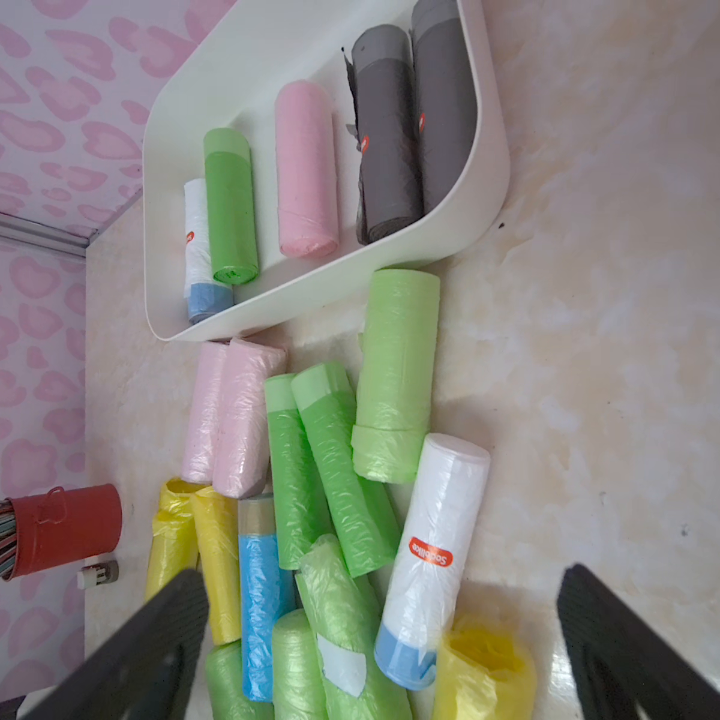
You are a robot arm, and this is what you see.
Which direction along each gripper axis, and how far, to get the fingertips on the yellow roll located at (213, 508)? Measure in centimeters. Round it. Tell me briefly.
It's 16cm to the left, 20cm down and 22cm forward.

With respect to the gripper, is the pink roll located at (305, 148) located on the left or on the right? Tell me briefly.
Going by the photo, left.

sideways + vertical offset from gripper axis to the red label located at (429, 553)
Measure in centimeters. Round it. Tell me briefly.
Shift 3cm to the right and 12cm down.

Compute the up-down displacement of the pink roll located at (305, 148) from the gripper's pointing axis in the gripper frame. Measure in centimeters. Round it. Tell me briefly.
9cm up.

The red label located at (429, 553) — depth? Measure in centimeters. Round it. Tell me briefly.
Close to 25cm.

